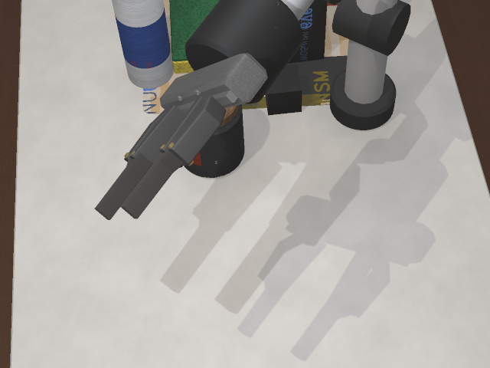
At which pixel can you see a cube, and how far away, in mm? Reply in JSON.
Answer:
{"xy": [285, 93], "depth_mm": 1138}

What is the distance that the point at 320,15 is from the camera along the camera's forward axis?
114.8cm

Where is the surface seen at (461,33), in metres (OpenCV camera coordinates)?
(0.541, -0.376, 2.333)

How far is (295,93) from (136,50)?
0.201 metres

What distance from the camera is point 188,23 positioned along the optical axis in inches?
48.00

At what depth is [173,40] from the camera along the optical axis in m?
1.204

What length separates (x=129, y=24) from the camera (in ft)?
3.616

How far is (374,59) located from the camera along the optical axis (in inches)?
41.88

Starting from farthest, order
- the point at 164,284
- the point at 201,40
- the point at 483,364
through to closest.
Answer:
the point at 164,284
the point at 483,364
the point at 201,40

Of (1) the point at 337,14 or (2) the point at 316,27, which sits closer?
(1) the point at 337,14

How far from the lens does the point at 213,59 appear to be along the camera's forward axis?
0.720 m

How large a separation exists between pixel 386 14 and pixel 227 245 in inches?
12.34

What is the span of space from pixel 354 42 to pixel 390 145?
15.2 centimetres

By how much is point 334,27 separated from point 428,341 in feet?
1.173

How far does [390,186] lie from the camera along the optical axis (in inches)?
43.61

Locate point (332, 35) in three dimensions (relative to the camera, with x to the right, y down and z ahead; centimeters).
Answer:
(11.6, -19.7, 124.0)

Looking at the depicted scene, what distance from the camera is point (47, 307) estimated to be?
3.402ft

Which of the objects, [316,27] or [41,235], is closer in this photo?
[41,235]
